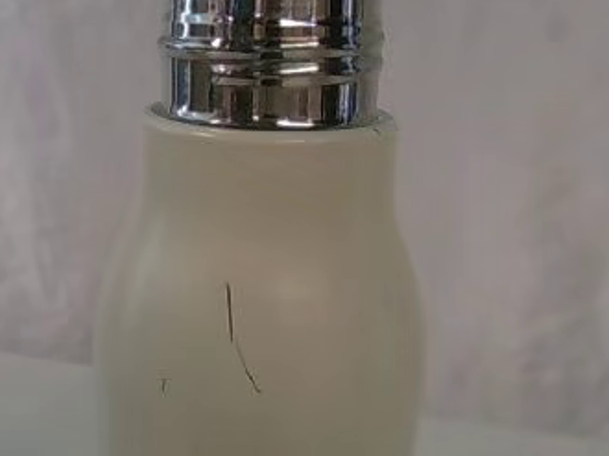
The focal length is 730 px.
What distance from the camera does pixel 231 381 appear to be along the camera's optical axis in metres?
0.125

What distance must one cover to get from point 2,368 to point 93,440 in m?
0.125

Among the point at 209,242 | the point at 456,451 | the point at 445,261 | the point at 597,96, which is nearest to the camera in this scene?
the point at 209,242

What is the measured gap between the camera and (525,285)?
549 mm

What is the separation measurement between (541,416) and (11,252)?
1.455ft

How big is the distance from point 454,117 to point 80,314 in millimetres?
337

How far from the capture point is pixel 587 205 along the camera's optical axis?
20.96 inches

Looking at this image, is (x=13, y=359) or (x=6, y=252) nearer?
(x=13, y=359)

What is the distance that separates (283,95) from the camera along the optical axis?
0.120 m

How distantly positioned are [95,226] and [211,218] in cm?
47.8

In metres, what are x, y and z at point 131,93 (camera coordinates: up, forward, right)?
(0.103, 0.549, -0.132)

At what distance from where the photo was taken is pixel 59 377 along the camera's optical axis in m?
0.510

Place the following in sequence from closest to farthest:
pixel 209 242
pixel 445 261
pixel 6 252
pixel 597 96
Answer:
1. pixel 209 242
2. pixel 597 96
3. pixel 445 261
4. pixel 6 252

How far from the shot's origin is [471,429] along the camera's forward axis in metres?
0.502

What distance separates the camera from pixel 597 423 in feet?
1.853

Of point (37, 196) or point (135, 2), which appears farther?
point (37, 196)

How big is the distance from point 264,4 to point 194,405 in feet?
0.228

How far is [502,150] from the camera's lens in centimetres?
53.0

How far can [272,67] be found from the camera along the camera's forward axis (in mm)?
119

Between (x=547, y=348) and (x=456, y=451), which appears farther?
(x=547, y=348)

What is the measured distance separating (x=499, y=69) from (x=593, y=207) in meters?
0.117

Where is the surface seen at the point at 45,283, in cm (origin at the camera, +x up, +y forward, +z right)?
(-4.7, 59.3, -21.9)

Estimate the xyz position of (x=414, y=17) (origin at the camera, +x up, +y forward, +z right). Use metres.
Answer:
(0.144, 0.517, 0.074)
